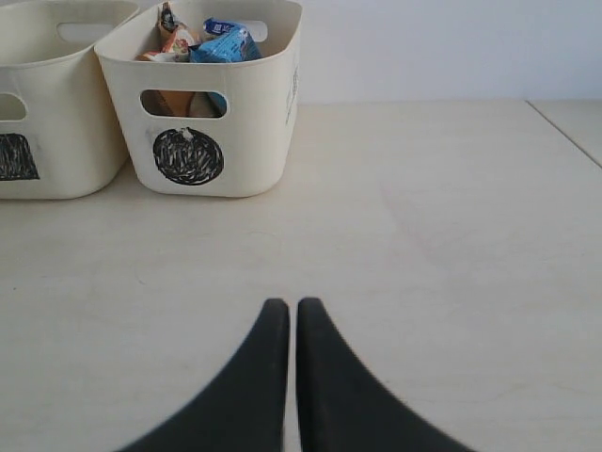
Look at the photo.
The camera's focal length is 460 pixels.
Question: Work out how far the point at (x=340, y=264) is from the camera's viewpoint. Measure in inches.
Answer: 15.6

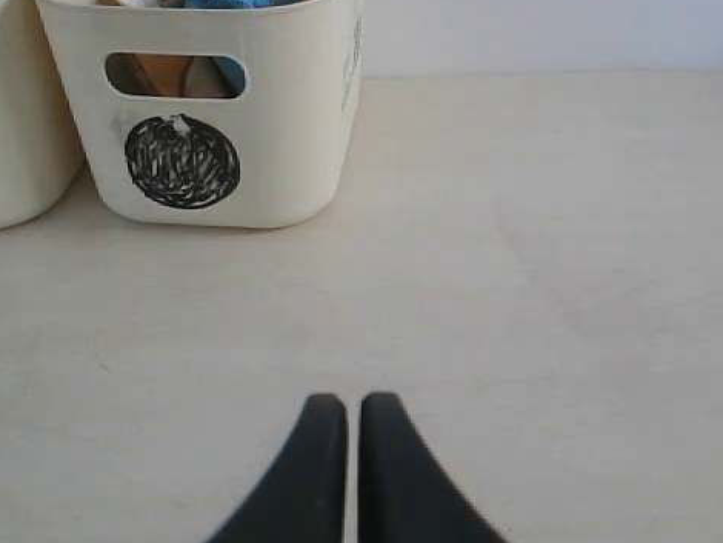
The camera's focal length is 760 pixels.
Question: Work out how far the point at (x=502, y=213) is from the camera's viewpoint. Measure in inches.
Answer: 19.3

